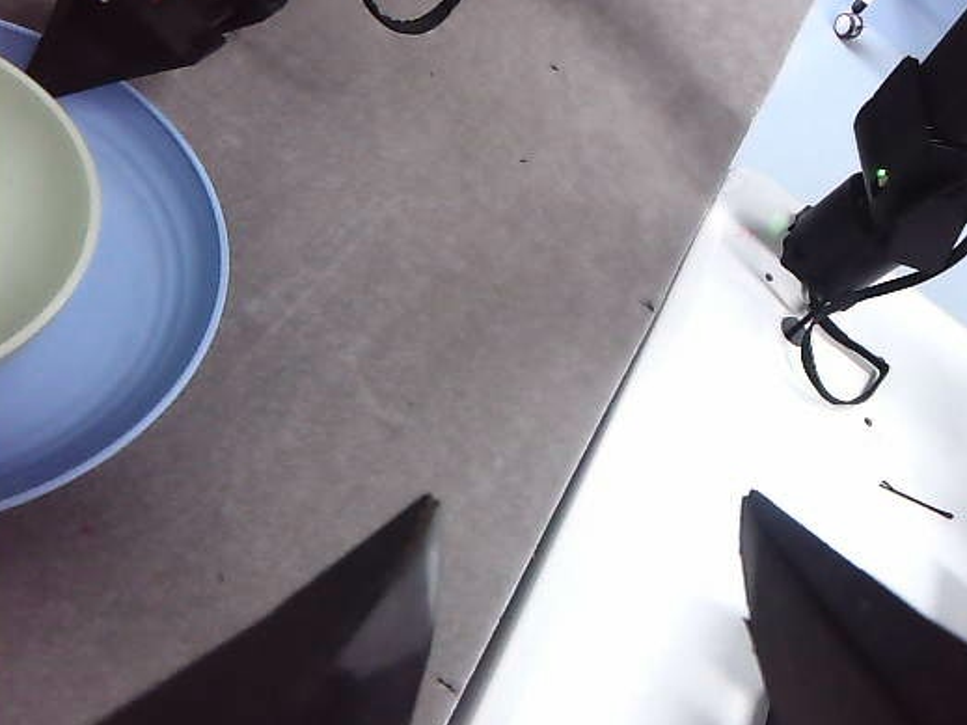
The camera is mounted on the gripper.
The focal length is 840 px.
1. How far above or below the gripper's pointing line does the green bowl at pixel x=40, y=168 sit in the in-hand camera?
1.4 cm up
2. How far left or right should I steer the arm to line up with the green bowl?
19.8 cm to the left
3. If the gripper were to line up with the blue plate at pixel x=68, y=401, would it shift left or right?
left
4. After a 10 cm push forward along its pointing axis, is the end effector still shy of the green bowl? Return a boolean.
true
